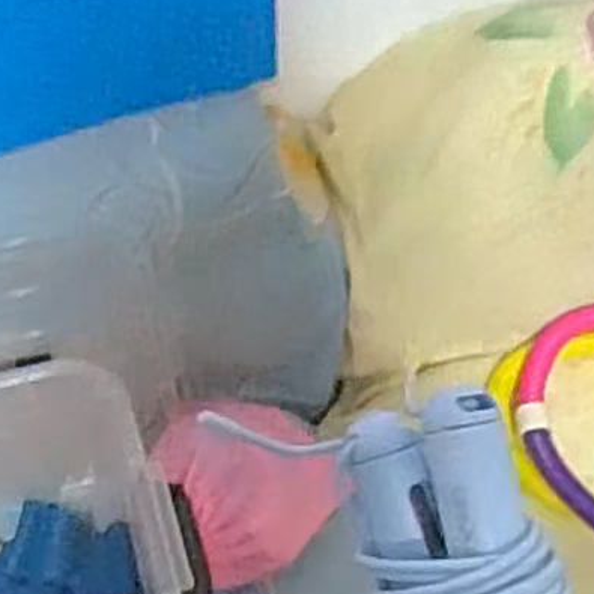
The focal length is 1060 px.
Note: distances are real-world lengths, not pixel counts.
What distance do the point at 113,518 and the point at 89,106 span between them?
1.285 feet

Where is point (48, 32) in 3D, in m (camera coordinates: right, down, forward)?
(-0.203, -0.216, 0.872)

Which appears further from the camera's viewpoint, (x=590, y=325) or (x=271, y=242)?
(x=590, y=325)

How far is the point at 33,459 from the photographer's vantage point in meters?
1.01

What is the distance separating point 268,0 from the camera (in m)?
0.89

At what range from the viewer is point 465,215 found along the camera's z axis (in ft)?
3.40

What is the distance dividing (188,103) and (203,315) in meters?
0.20

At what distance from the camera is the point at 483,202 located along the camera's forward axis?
3.377 feet

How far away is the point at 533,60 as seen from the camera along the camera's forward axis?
980mm

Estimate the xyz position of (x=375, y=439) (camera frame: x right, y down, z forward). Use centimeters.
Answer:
(2.8, 5.3, 39.4)

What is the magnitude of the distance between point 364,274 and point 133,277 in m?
0.24

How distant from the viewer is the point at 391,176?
1024 millimetres

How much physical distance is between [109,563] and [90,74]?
1.497ft

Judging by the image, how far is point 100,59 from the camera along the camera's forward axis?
35.23 inches

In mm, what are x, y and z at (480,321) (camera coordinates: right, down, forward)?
(191, 27, 1146)

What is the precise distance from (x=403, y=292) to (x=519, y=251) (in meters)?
0.12

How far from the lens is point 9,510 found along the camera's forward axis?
40.17 inches

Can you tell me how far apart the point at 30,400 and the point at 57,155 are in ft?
0.80

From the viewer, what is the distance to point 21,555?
101.1cm
